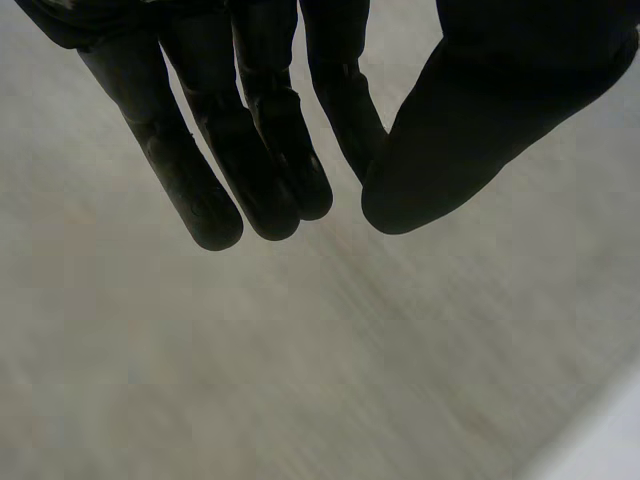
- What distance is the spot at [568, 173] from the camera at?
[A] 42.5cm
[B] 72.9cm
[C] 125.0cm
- B
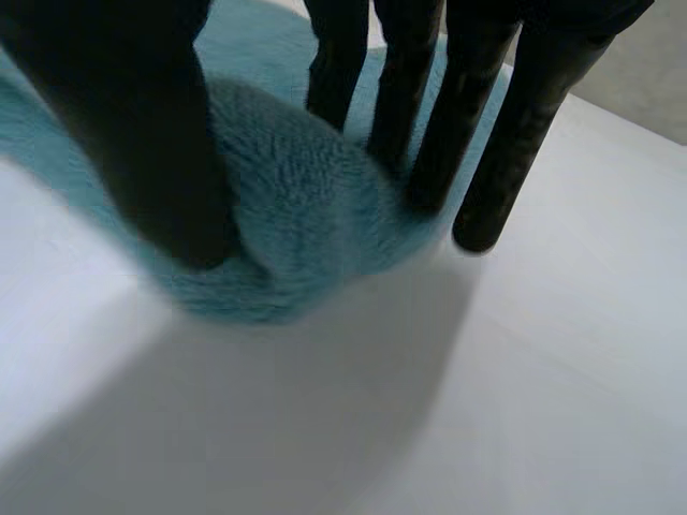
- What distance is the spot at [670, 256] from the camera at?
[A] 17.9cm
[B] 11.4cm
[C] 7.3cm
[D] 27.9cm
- D
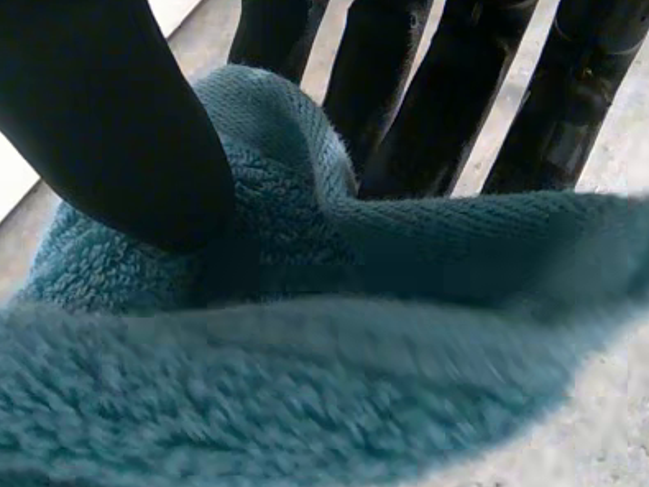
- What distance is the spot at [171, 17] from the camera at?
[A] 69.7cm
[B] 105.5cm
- B
